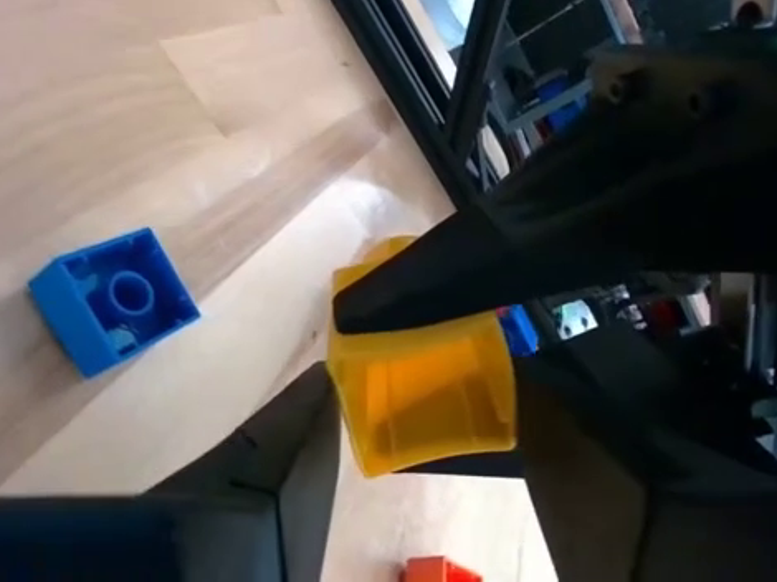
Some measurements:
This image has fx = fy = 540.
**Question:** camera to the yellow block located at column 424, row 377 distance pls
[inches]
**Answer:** 4.2 inches

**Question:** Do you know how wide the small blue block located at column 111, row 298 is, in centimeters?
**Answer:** 3.5 centimeters

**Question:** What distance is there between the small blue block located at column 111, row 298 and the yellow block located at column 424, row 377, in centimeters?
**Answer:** 8.7 centimeters

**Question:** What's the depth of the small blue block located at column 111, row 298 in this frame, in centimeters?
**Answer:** 14.1 centimeters

